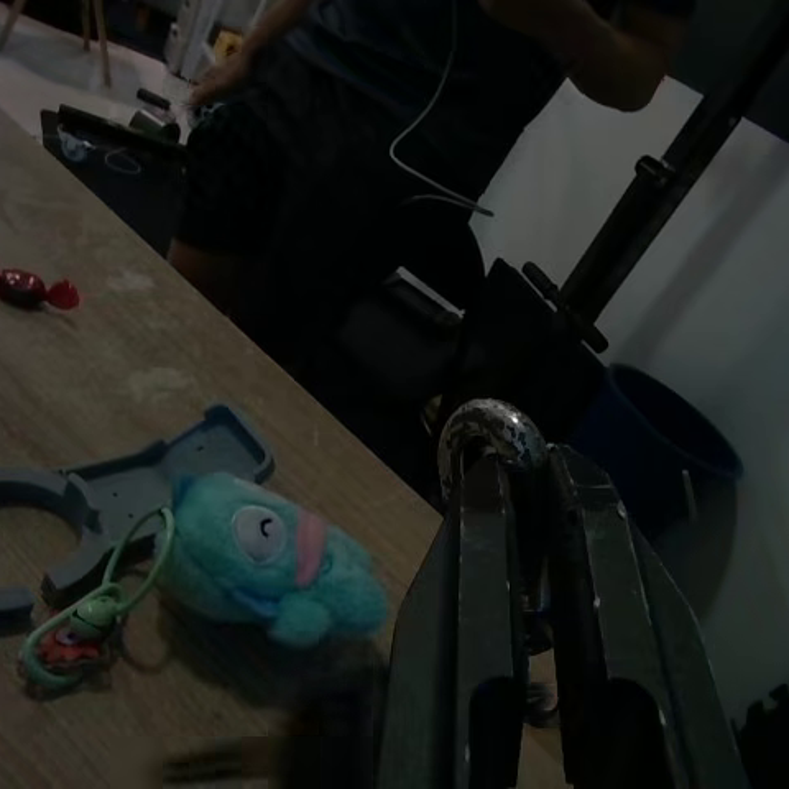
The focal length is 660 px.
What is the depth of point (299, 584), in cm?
25.8
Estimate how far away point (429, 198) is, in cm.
84.8
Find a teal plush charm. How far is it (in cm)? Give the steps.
Position in the image: (257, 559)
Edge pixels: (176, 531), (386, 603)
Apparent size = √((386 - 176)² + (603 - 531)²) = 222 px
Real size ≈ 8.9 cm
Depth = focal length · real size / apparent size = 660 · 8.9 / 222 = 26.5 cm
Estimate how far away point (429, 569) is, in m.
0.079
